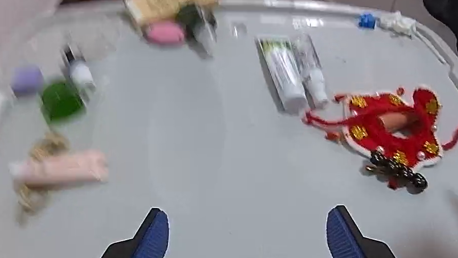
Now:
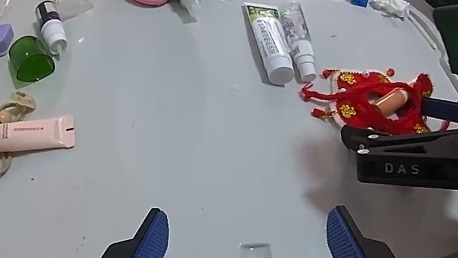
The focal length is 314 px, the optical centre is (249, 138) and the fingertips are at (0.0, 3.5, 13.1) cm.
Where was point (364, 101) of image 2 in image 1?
[375, 122]
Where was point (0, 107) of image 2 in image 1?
[35, 145]
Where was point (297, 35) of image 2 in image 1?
[308, 64]
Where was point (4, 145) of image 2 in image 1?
[42, 180]
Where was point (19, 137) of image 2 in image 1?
[55, 172]
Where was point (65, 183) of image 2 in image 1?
[101, 212]
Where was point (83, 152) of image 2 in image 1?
[116, 183]
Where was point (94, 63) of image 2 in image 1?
[120, 103]
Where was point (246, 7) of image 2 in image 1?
[259, 40]
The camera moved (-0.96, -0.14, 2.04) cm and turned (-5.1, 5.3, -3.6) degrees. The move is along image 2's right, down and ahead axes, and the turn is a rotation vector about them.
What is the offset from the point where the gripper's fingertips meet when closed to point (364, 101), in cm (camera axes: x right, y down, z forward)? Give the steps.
Match in image 1: (375, 122)
Lens distortion: small
Corrected for the turn = (375, 122) rotated by (5.1, -5.3, 3.6) degrees = (345, 102)
Parallax in x = 345 - 364 = -19 px
Pixels from centre = 345 - 249 = 96 px
Depth = (focal length * move right - pixels from centre * move ahead) / parallax = (314 * (-0.96) - 96 * 2.04) / (-19) = (-301.44 - 195.84) / (-19) = -497.28 / (-19) = 26.2 cm
Right of the camera: about 10.1 cm
Down from the camera: about -3.2 cm
Offset = (right, down, depth) - fingertips = (10.1, -3.2, 26.2) - (0.0, 3.5, 13.1) = (10.1, -6.7, 13.1) cm
Would the fingertips close on that exact spot? no
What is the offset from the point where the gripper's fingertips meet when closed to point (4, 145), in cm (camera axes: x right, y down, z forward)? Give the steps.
Match in image 1: (42, 180)
Lens distortion: too large to triangulate
Depth by eye: about 16.7 cm
Right of the camera: about -16.8 cm
Down from the camera: about 0.5 cm
Offset = (right, down, depth) - fingertips = (-16.8, 0.5, 16.7) - (0.0, 3.5, 13.1) = (-16.8, -3.0, 3.6) cm
Would the fingertips close on that exact spot? no
